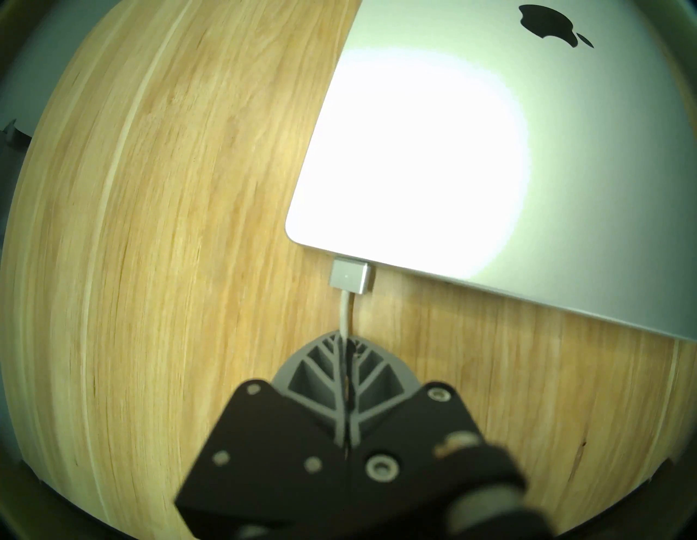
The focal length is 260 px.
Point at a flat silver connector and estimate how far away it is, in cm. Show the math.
Position in the image: (349, 276)
Opposite edges: (331, 272), (370, 279)
Apparent size = √((370 - 331)² + (279 - 272)²) = 40 px
True size ≈ 1.7 cm
Depth = focal length · true size / apparent size = 260 · 1.7 / 40 = 11.1 cm
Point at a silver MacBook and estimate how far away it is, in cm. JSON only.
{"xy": [471, 169], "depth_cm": 10.4}
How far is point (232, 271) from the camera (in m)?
0.137
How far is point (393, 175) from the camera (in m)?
0.110
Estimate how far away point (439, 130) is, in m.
0.109
